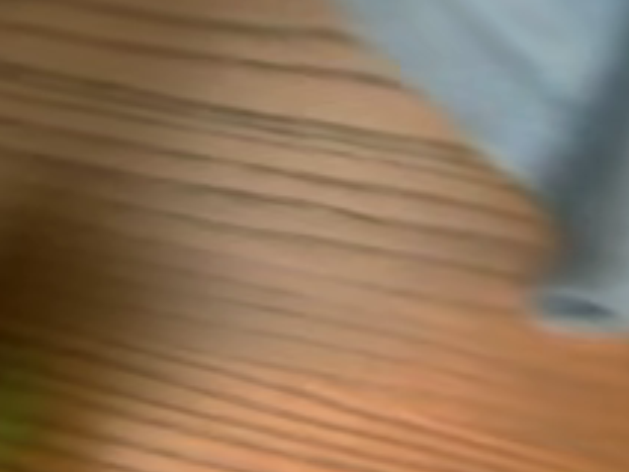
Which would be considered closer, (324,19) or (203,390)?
(324,19)

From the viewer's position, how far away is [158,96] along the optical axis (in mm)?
151

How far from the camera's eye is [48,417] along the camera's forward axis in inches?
7.62

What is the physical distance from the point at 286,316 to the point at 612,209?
0.061 metres

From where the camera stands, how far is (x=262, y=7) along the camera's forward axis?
0.464 ft

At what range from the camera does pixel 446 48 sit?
143 millimetres

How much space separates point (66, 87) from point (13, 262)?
0.037m

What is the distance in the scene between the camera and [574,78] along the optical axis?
5.69 inches

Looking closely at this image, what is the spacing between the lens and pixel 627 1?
13.7 cm

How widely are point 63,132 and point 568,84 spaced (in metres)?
0.079

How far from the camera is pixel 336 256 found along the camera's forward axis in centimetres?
16.7

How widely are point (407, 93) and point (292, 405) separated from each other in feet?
0.231

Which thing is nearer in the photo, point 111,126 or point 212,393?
point 111,126

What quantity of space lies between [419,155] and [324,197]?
17 mm

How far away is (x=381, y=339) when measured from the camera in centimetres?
17.8

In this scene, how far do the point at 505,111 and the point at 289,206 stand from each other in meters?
0.039

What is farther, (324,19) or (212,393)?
(212,393)

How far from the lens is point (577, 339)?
6.91 inches

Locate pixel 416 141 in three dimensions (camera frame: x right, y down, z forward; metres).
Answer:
(0.017, -0.015, 0.153)

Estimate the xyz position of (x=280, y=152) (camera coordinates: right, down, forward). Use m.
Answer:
(-0.005, -0.013, 0.156)

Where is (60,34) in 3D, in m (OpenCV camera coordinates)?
(-0.037, -0.030, 0.146)
